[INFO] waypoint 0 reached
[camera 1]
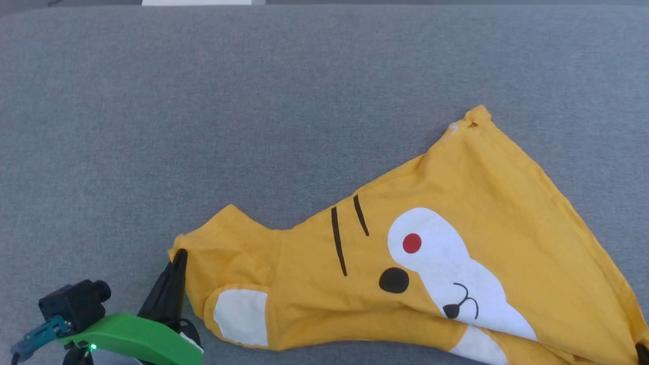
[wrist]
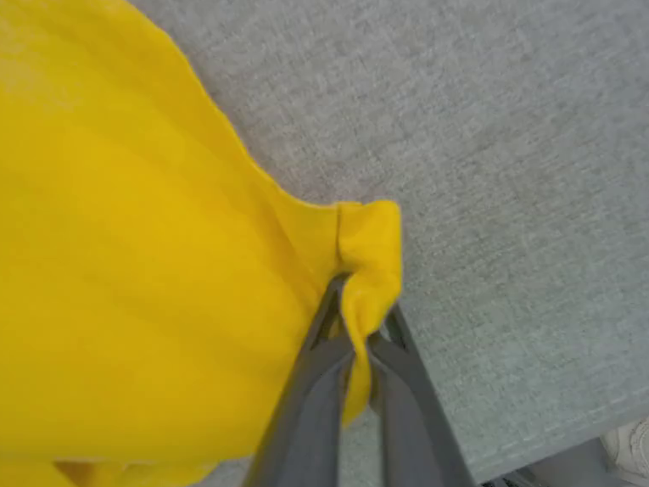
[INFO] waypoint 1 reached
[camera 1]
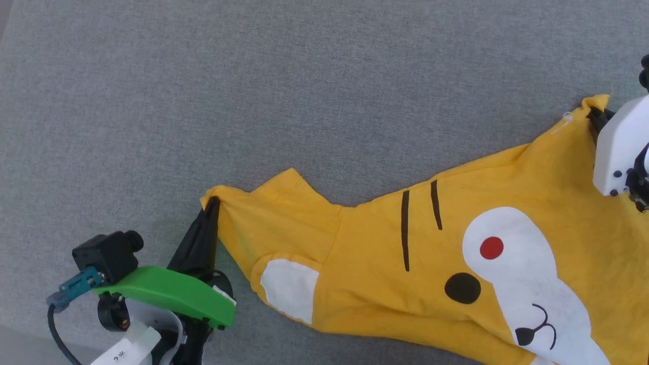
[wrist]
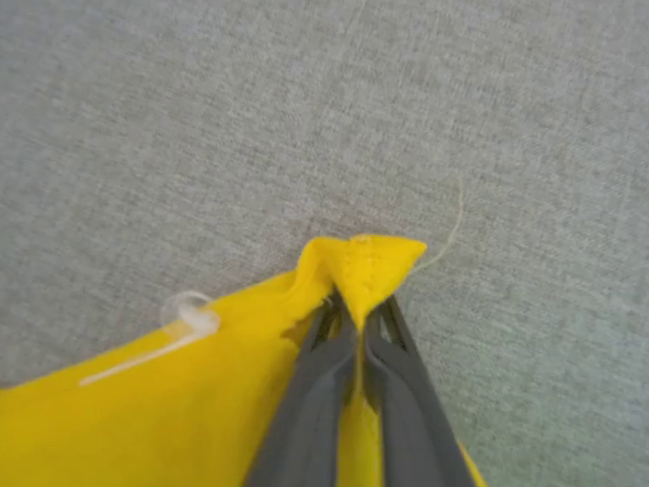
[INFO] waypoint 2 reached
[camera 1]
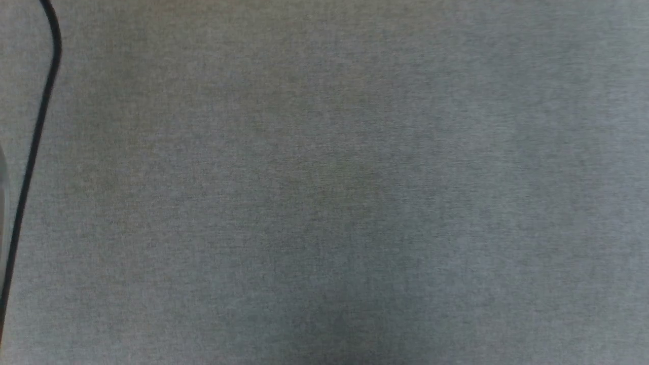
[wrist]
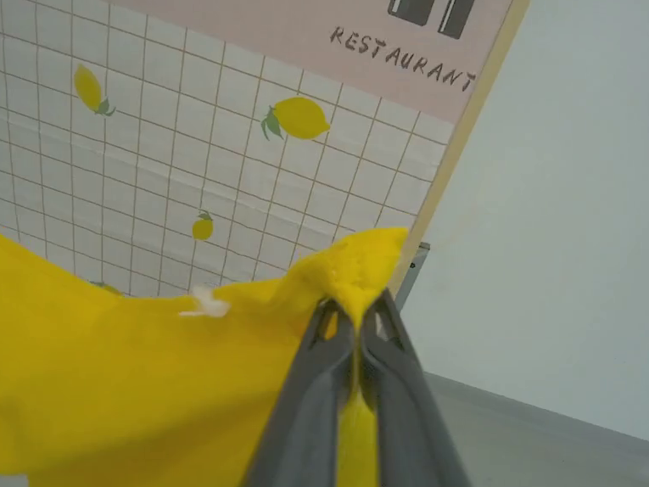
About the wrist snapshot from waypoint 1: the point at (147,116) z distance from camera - 0.108 meters
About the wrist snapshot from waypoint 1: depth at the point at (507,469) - 0.092 meters
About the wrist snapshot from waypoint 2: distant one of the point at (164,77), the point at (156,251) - The point at (156,251)
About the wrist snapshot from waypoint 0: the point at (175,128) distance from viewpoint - 0.102 meters
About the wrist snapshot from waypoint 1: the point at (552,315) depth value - 0.097 meters
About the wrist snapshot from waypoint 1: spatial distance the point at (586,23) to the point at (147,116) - 0.120 meters
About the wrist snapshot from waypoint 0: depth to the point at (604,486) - 0.387 meters
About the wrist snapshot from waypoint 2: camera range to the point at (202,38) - 0.493 meters
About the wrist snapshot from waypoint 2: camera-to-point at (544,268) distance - 0.722 meters
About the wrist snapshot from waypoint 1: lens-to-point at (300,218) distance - 0.102 meters
